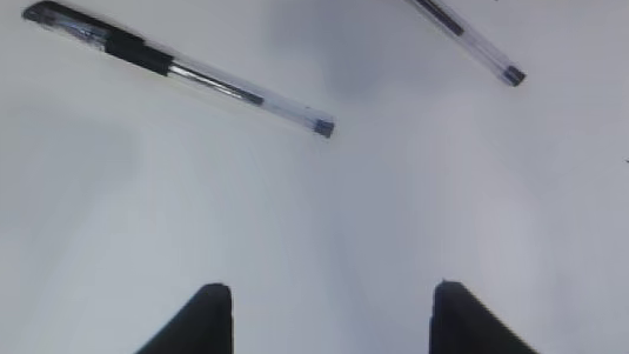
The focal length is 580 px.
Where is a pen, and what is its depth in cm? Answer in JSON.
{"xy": [111, 39], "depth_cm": 26.7}
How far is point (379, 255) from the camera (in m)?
0.292
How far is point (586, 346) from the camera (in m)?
0.308
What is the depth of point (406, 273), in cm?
29.4
